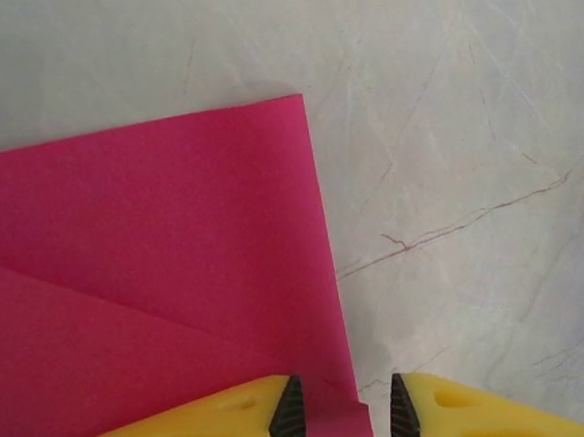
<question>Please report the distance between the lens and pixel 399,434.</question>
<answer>91 mm.</answer>
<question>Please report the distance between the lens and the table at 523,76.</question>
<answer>120 mm.</answer>
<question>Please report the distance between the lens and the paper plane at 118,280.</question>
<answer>75 mm.</answer>
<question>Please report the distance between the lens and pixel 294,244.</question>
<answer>89 mm.</answer>
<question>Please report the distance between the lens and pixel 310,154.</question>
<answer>89 mm.</answer>
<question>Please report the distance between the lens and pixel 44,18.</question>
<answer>66 mm.</answer>
